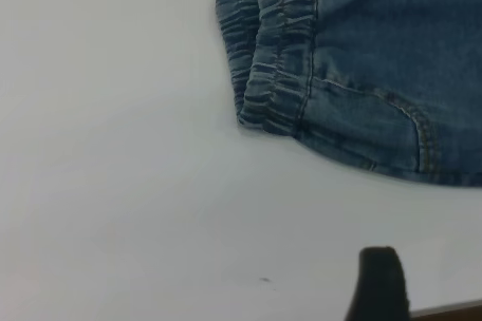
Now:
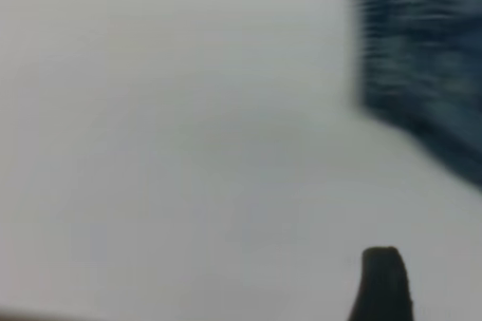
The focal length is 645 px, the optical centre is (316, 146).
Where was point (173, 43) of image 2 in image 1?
[44, 106]
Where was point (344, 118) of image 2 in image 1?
[231, 137]
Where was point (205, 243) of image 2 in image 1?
[116, 295]
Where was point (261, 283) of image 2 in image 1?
[183, 320]
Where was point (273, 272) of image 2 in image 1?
[192, 306]
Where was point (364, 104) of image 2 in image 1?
[248, 118]
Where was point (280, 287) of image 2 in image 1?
[203, 319]
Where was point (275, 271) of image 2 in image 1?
[194, 304]
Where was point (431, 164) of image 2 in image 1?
[326, 159]
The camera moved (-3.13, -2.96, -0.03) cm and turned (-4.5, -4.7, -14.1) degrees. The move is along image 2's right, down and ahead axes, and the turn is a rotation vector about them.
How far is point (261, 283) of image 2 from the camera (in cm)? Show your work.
In image 1: (183, 320)
Lens distortion: small
With the camera's turn undone = (183, 320) rotated by (4.5, 4.7, 14.1) degrees = (208, 235)
Parallax in x = 208 - 261 = -53 px
Pixels from centre = 208 - 316 = -108 px
Depth = (focal length · move right - pixels from centre · move ahead) / parallax = (645 · (-3.13) - (-108) · (-0.03)) / (-53) = (-2018.85 - 3.24) / (-53) = -2022.09 / (-53) = 38.2 cm
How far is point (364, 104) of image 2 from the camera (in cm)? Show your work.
In image 1: (248, 118)
Lens distortion: small
With the camera's turn undone = (248, 118) rotated by (4.5, 4.7, 14.1) degrees = (315, 58)
Parallax in x = 315 - 364 = -49 px
Pixels from centre = 315 - 316 = -1 px
Depth = (focal length · move right - pixels from centre · move ahead) / parallax = (645 · (-3.13) - (-1) · (-0.03)) / (-49) = (-2018.85 - 0.03) / (-49) = -2018.88 / (-49) = 41.2 cm
